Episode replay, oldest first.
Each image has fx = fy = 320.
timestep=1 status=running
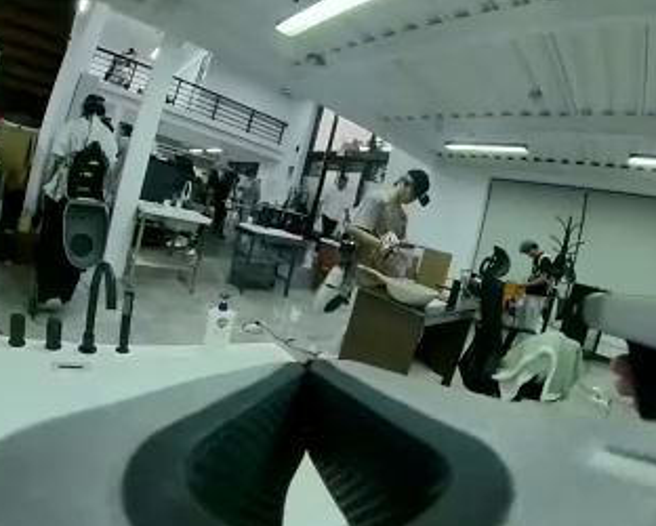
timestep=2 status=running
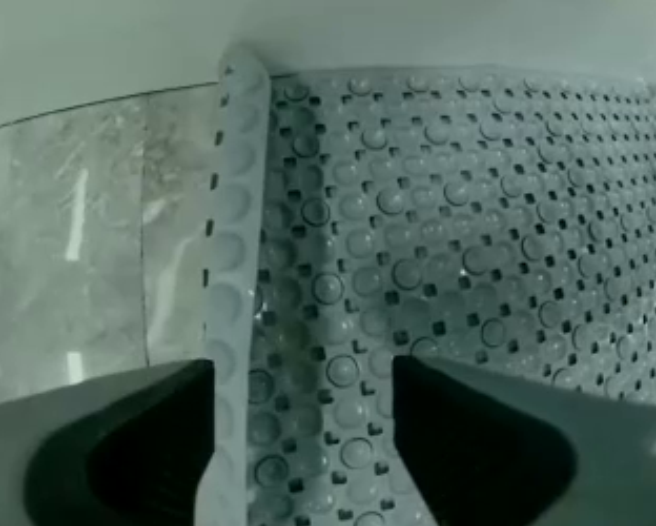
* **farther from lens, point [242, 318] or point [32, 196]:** Point [32, 196].
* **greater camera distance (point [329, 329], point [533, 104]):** Point [533, 104].
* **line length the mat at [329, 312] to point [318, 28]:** 0.21 m.
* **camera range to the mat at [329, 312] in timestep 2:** 0.21 m.
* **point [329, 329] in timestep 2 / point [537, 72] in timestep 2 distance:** 0.34 m.
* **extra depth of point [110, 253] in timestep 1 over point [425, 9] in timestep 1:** 0.70 m.
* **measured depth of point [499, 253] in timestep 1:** 1.80 m.
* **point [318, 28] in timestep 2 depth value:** 0.20 m.
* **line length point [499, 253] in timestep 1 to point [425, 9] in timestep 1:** 1.86 m.
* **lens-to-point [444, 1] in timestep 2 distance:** 0.18 m.
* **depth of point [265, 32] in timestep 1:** 2.67 m.
